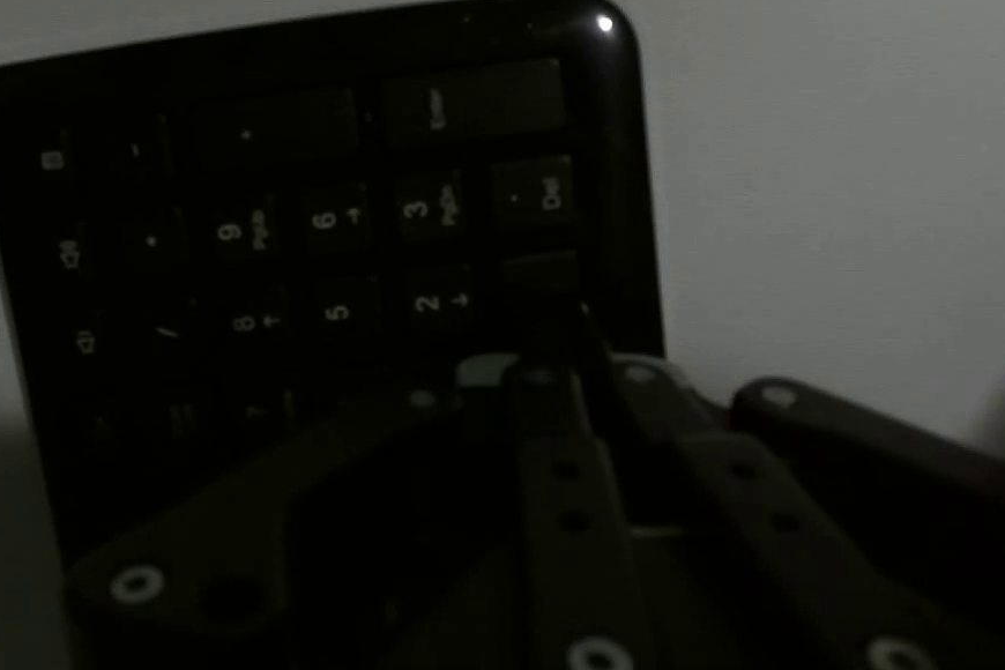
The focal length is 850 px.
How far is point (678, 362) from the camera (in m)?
0.187
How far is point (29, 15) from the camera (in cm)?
19.6
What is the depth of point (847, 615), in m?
0.074
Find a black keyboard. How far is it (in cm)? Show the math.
Pixel: (289, 192)
Opposite edges: (12, 317), (648, 187)
Span in the image = √((648 - 12)² + (317 - 187)²) = 649 px
Physical span ≈ 13.7 cm
Distance from the camera = focal length · physical span / span in the image = 850 · 13.7 / 649 = 17.9 cm
